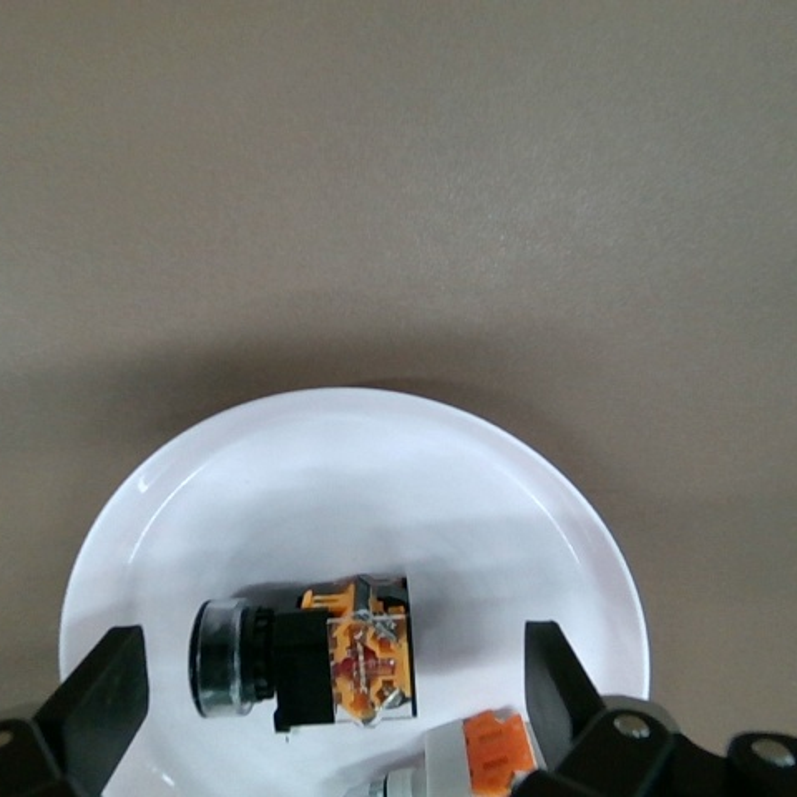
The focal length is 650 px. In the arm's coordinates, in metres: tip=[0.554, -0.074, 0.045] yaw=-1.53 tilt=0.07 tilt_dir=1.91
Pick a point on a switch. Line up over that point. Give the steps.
Switch: at (309, 651)
Going straight down, the gripper lands at: (352, 562)
Offset right in the picture: about -0.011 m
Offset up in the picture: about -0.018 m
Picture right, in the arm's axes = (cos(yaw), sin(yaw)) = (cos(-1.53), sin(-1.53)) = (0.041, -0.999)
Picture up, in the arm's axes = (-sin(yaw), cos(yaw)) = (0.999, 0.041)
Move = offset right * picture right + offset up * picture up = -0.011 * (0.041, -0.999) + (-0.018) * (0.999, 0.041) = (-0.018, 0.010) m
Target = tip + move = (0.554, -0.074) + (-0.018, 0.010) = (0.536, -0.064) m
Distance to move = sqrt((-0.018)^2 + 0.010^2) = 0.021 m
Lined up before moving (within 0.02 m)? 0.021 >= 0.02, so no
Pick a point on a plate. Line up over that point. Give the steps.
Plate: at (341, 482)
Going straight down, the gripper lands at: (352, 562)
Offset right in the picture: about -0.003 m
Offset up in the picture: about 0.028 m
Picture right, in the arm's axes = (cos(yaw), sin(yaw)) = (cos(-1.53), sin(-1.53)) = (0.041, -0.999)
Picture up, in the arm's axes = (-sin(yaw), cos(yaw)) = (0.999, 0.041)
Move = offset right * picture right + offset up * picture up = -0.003 * (0.041, -0.999) + 0.028 * (0.999, 0.041) = (0.028, 0.004) m
Target = tip + move = (0.554, -0.074) + (0.028, 0.004) = (0.582, -0.070) m
Distance to move = sqrt(0.028^2 + 0.004^2) = 0.028 m
Lined up before moving (within 0.02 m)? 0.028 >= 0.02, so no
